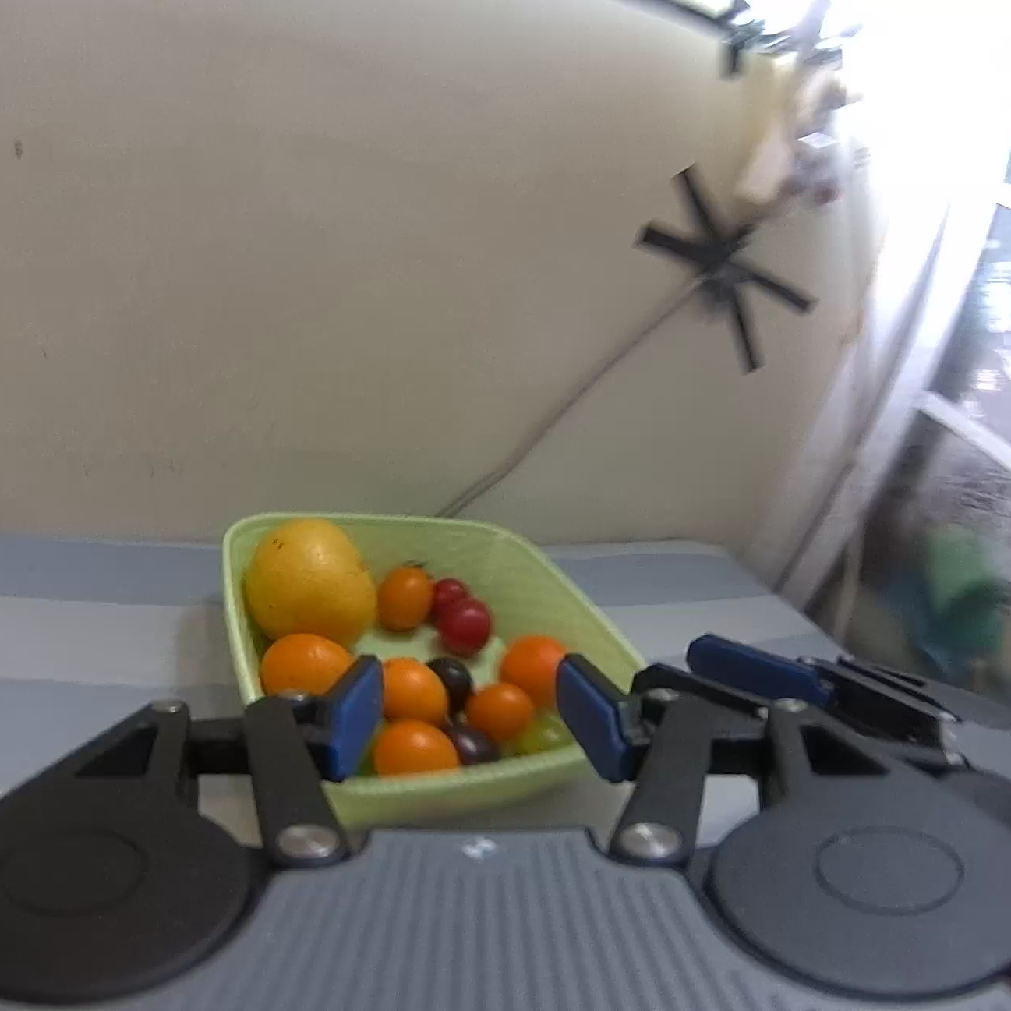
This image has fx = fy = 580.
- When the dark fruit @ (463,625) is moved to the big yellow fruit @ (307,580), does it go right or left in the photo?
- left
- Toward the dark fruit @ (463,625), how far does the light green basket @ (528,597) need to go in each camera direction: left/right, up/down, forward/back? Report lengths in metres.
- left 0.036m, then down 0.012m, then back 0.024m
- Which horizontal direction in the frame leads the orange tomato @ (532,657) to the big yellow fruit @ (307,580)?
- left
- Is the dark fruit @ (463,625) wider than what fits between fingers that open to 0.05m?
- no
